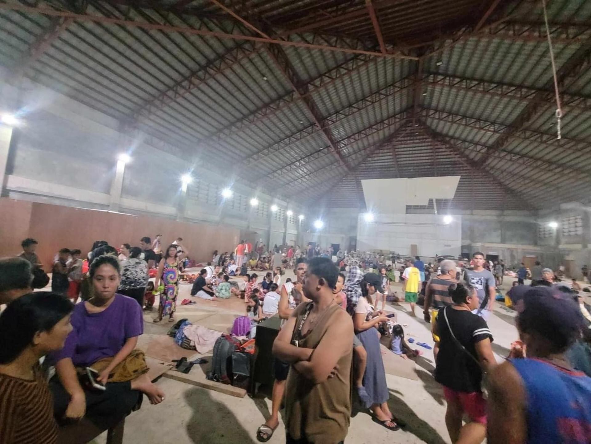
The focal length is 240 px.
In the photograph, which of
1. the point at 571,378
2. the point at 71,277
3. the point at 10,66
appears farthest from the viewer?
the point at 10,66

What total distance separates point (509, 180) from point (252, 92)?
18991 mm

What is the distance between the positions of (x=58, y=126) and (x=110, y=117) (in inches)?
69.2

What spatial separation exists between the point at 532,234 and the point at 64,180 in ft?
104

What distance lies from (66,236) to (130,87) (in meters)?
5.68

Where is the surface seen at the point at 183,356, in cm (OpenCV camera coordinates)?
(-170, 204, 368)

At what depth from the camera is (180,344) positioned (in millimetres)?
4070

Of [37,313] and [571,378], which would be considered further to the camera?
[37,313]

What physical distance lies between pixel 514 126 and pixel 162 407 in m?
16.2

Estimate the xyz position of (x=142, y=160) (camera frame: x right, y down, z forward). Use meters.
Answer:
(-7.31, -2.95, 11.57)

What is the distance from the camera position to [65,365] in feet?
5.00

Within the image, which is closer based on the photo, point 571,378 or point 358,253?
point 571,378

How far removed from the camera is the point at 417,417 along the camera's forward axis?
9.18 ft

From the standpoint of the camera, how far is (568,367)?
97cm

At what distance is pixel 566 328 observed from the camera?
0.99 m

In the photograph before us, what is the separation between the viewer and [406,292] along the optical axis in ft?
23.9

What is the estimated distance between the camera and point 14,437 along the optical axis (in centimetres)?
103

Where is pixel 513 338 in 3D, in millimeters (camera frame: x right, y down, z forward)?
(5030, 2683, 5602)

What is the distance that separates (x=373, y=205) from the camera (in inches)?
841

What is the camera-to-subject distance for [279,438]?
235 centimetres

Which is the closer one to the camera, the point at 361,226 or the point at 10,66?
the point at 10,66

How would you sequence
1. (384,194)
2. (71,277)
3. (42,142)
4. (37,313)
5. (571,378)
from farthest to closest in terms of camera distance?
(384,194), (42,142), (71,277), (37,313), (571,378)

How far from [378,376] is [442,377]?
2.64 ft
